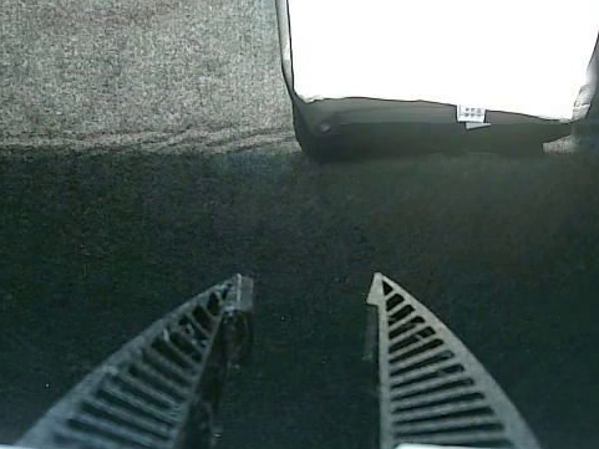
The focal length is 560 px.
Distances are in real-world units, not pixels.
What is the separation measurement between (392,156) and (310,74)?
6.9cm

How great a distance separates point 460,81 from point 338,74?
7.0cm

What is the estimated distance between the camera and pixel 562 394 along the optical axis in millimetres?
329

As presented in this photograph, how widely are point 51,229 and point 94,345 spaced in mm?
65

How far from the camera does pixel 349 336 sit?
12.37 inches

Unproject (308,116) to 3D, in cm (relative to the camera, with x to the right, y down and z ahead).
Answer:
(0.5, -5.7, 29.9)

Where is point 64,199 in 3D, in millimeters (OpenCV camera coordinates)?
(-126, -13, 296)

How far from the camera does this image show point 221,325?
12.0 centimetres

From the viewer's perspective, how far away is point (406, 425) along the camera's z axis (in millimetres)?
91

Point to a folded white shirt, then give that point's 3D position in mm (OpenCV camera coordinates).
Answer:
[447, 14], at (82, -117, 317)

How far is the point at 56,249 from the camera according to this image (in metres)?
0.29

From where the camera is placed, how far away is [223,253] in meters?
0.31

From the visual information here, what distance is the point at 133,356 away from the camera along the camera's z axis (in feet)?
0.34

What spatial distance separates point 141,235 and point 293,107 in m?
0.11

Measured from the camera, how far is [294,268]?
0.31 meters
